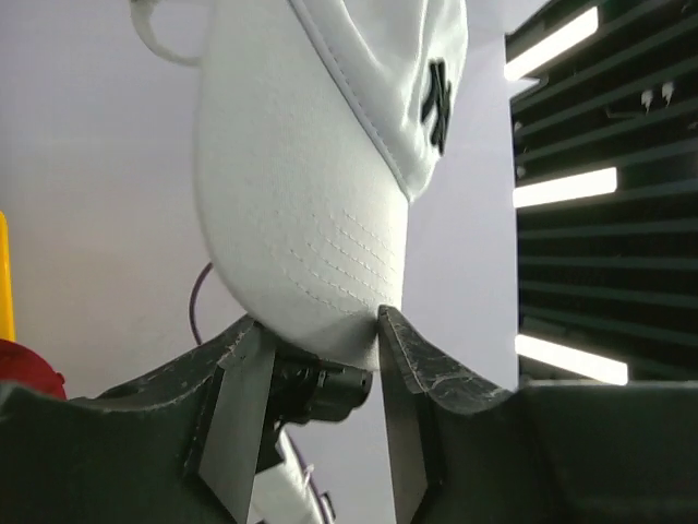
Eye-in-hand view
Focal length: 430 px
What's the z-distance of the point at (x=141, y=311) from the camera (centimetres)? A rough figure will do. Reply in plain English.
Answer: Relative to the camera, the point at (x=141, y=311) sits at a depth of 72 cm.
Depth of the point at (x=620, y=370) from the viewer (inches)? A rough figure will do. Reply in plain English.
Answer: The point at (x=620, y=370) appears at a camera distance of 76 in.
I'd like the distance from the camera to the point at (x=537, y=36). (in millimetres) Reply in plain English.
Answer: The camera sees the point at (x=537, y=36) at a depth of 2223 mm.
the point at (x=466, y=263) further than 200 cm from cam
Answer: no
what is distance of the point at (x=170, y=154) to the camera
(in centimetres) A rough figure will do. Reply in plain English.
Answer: The z-distance from the camera to the point at (x=170, y=154) is 73 cm.
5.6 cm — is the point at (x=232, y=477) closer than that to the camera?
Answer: no
